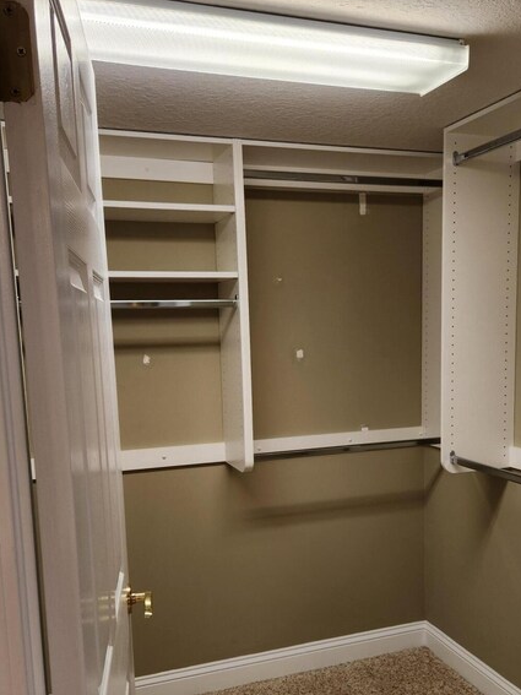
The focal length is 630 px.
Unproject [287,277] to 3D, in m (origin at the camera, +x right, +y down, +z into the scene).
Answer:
(0.12, -0.30, 2.88)

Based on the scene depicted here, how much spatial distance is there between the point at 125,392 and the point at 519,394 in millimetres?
1622

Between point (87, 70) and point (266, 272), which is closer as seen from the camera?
point (87, 70)

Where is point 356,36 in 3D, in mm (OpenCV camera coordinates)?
(235, -750, 1622)

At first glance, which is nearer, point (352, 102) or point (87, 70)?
point (87, 70)

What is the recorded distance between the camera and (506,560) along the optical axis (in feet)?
8.33

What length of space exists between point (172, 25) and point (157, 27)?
0.11ft

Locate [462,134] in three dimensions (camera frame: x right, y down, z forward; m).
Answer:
(0.76, -0.79, 2.43)

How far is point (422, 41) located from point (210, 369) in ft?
5.11

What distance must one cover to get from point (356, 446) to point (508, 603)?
3.07ft

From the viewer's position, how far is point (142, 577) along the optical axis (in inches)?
106

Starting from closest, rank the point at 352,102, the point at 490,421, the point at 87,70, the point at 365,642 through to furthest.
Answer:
the point at 87,70 → the point at 352,102 → the point at 490,421 → the point at 365,642

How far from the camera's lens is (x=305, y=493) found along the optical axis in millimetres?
2929

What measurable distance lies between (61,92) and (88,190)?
0.36 m

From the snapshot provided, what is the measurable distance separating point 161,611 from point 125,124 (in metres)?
1.99

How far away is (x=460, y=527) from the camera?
9.29 ft

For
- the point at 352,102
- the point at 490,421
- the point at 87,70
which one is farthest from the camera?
the point at 490,421

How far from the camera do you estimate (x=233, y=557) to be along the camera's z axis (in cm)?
283

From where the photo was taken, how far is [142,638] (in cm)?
269

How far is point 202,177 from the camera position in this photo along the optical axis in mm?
2733

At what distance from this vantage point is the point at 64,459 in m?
0.70

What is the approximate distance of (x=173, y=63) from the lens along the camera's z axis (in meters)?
1.71

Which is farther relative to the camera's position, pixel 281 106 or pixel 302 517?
pixel 302 517
